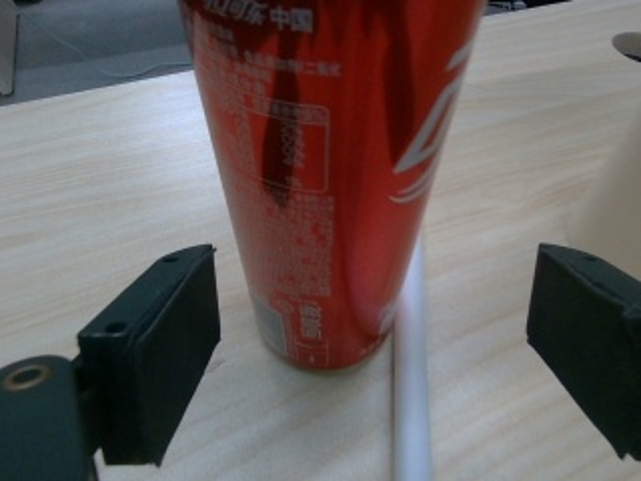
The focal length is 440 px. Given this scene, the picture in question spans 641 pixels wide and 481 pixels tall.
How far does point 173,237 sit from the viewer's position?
0.20 metres

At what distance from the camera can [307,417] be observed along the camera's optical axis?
0.16 m

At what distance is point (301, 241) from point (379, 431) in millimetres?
89

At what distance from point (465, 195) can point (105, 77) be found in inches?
56.89

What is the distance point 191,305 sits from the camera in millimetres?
86

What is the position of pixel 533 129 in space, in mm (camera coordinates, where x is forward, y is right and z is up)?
(256, 129, 67)

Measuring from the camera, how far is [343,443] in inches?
5.95

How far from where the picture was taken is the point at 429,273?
0.634 feet

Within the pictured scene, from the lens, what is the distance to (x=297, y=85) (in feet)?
0.23

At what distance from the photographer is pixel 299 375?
0.544ft

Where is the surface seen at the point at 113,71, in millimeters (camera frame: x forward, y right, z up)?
(1388, -647, 530)

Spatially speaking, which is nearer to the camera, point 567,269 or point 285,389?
point 567,269

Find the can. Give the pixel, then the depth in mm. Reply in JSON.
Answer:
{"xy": [339, 171], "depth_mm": 83}

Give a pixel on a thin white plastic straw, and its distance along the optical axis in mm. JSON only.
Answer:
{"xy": [409, 381], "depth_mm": 156}

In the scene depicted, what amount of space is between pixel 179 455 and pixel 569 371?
0.13 meters

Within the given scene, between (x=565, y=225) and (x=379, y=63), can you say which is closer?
(x=379, y=63)

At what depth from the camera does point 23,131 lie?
0.822 ft

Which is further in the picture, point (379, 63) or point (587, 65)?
point (587, 65)

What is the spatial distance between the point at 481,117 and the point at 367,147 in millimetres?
212
